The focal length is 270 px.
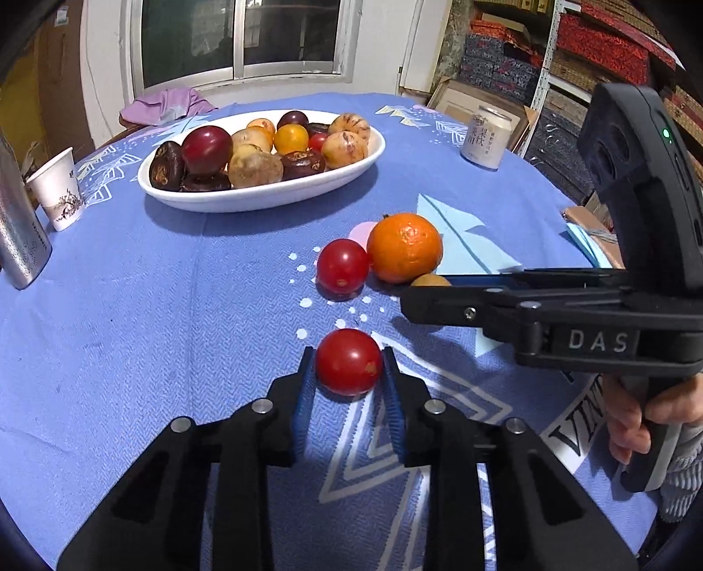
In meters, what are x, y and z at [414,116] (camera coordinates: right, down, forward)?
(0.134, -0.348, 0.451)

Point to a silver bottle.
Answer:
(18,229)

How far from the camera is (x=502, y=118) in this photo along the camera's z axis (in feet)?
0.904

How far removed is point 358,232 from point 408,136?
282mm

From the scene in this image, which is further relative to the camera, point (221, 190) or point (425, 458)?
point (221, 190)

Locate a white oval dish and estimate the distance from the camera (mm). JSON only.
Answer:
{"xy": [264, 200], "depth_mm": 169}

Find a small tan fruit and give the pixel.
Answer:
(431,280)

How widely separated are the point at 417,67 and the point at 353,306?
164.0 cm

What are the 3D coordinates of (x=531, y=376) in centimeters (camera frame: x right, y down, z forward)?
(11.3, 5.3, 13.1)

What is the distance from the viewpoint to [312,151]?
0.216m

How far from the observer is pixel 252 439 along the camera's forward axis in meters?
0.062

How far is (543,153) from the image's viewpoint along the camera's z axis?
2.878 ft

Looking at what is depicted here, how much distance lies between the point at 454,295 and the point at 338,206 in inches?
5.41

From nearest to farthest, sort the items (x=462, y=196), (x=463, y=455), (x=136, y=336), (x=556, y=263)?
(x=463, y=455), (x=136, y=336), (x=556, y=263), (x=462, y=196)

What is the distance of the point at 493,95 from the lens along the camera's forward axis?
91.8 cm

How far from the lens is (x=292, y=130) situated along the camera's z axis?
0.767ft

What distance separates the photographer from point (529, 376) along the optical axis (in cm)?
13.1

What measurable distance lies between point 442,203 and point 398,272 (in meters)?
0.137

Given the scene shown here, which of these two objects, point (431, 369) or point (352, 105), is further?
point (352, 105)

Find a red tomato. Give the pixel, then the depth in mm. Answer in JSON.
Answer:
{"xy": [342, 266], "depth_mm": 141}

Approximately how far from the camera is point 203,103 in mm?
725

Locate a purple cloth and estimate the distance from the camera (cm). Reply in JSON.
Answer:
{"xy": [167, 106], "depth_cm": 66.5}

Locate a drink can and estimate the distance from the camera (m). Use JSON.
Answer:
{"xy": [486, 139], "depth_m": 0.301}
